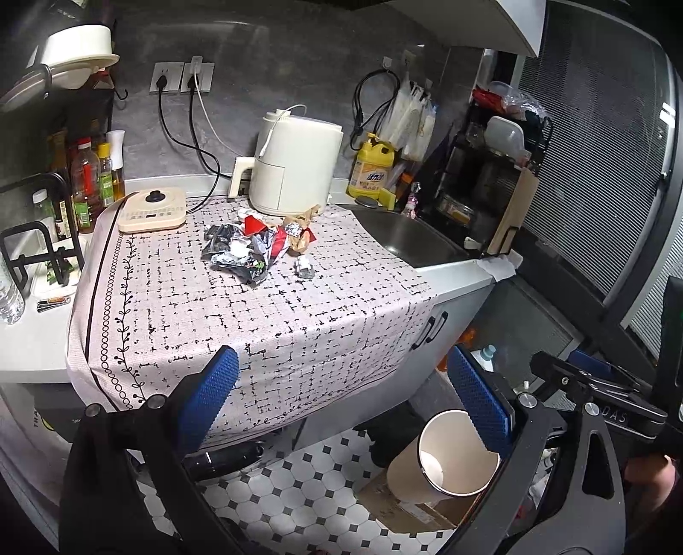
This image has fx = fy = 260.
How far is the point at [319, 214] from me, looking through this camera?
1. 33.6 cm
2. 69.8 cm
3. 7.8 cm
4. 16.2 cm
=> 2
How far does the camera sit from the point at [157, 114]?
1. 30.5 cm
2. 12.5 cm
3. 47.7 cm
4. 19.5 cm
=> 3
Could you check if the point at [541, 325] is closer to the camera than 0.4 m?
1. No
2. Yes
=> 1
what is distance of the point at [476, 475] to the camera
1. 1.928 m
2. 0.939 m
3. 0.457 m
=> 3
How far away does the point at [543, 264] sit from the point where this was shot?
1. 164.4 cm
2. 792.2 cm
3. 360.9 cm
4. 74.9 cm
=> 4
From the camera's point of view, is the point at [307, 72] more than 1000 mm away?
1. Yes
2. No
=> 2
